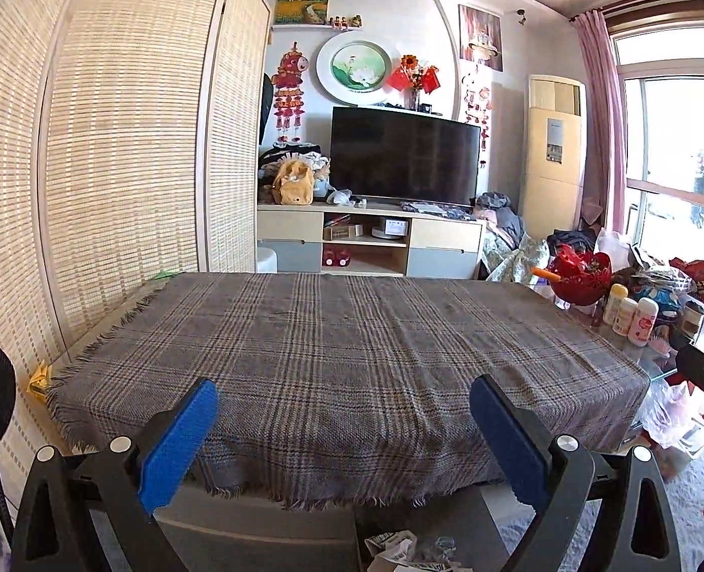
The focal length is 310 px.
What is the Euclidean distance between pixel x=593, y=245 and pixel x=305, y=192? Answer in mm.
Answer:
1863 mm.
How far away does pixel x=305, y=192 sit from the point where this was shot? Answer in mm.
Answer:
1696 mm.
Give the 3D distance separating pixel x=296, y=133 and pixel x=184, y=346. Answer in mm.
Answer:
1976 mm.
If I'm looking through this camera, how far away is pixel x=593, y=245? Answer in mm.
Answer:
1561 mm.
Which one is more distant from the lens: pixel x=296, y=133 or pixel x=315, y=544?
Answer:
Pixel x=296, y=133.
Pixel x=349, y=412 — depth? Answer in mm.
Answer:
323 mm.
